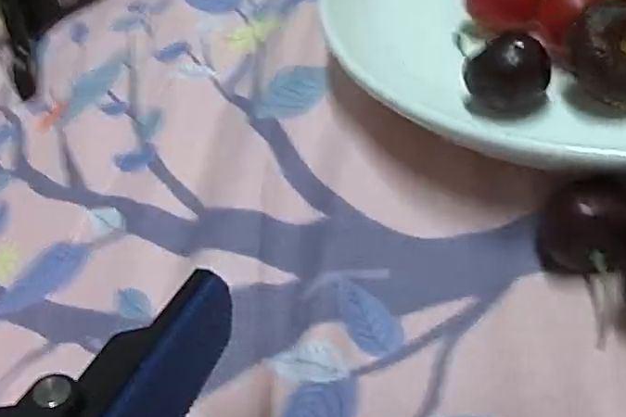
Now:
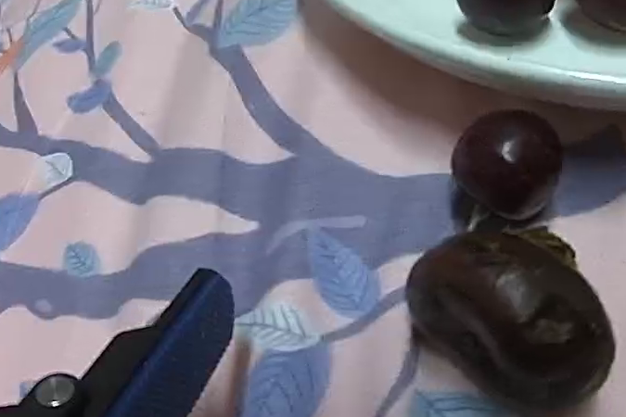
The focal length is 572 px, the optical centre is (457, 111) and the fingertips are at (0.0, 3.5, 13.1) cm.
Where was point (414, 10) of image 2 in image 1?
[426, 87]
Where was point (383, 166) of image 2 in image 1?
[404, 226]
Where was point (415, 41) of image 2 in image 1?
[425, 116]
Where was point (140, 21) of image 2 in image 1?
[180, 88]
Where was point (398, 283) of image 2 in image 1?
[421, 329]
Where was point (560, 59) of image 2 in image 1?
[557, 133]
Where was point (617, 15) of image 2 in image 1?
[610, 91]
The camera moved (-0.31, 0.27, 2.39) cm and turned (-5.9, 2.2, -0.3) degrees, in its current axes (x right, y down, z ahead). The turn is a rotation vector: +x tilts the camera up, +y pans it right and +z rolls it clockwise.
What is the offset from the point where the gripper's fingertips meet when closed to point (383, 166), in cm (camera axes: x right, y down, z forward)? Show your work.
Same point in image 1: (404, 226)
Lens distortion: small
Without the rotation = (404, 226) rotated by (5.9, -2.2, 0.3) degrees = (382, 166)
Shift in x = 382 - 383 = -1 px, too small to triangulate
Depth ≈ 16.3 cm
Right of the camera = (x - centre x) * depth / focal length = (383 - 457) * 16.3 / 572 = -2.1 cm
Down from the camera = (y - centre y) * depth / focal length = (166 - 111) * 16.3 / 572 = 1.6 cm
From the fingertips = (right, down, depth) - fingertips = (-2.1, 1.6, 16.3) - (0.0, 3.5, 13.1) = (-2.1, -1.9, 3.2) cm
Between the fingers? no
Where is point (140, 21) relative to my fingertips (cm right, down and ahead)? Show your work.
Same point in image 1: (180, 88)
Lens distortion: too large to triangulate
Depth ≈ 23.1 cm
Right of the camera ≈ -14.5 cm
Down from the camera ≈ -4.1 cm
From the fingertips = (right, down, depth) - fingertips = (-14.5, -4.1, 23.1) - (0.0, 3.5, 13.1) = (-14.5, -7.6, 10.0) cm
Between the fingers? no
